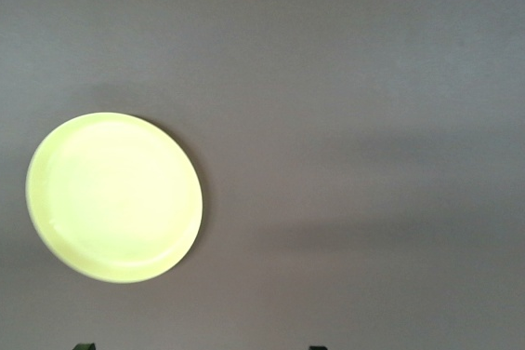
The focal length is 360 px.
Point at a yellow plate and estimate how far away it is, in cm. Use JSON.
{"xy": [114, 201], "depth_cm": 39.8}
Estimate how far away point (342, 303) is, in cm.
43.4
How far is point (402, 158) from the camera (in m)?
0.379
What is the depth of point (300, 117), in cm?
36.9
